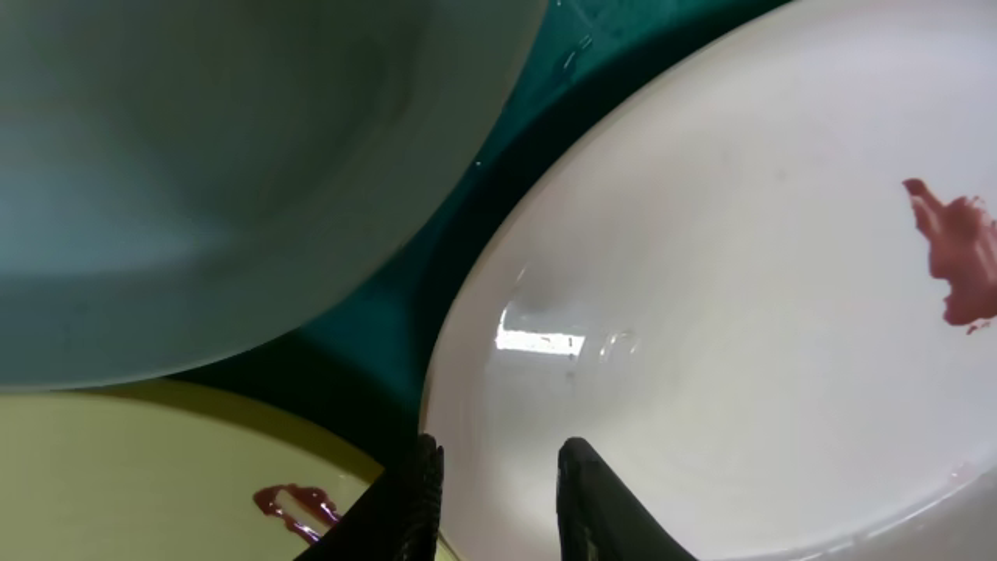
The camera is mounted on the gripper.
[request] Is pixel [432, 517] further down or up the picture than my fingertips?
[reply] Down
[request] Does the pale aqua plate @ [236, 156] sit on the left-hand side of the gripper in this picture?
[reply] Yes
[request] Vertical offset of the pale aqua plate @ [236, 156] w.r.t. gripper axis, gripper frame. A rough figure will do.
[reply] 51 millimetres up
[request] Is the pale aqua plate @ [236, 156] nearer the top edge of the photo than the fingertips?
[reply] Yes
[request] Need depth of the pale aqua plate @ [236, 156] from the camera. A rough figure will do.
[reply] 96 millimetres
